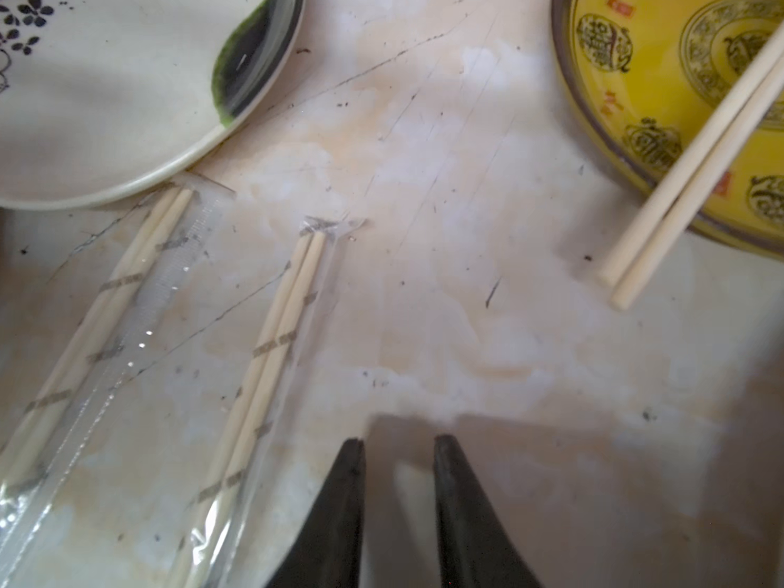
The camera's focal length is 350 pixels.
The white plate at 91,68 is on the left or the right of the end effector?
left

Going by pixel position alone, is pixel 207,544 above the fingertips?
no

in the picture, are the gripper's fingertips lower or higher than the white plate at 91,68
lower

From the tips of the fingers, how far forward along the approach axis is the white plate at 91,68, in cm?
11 cm

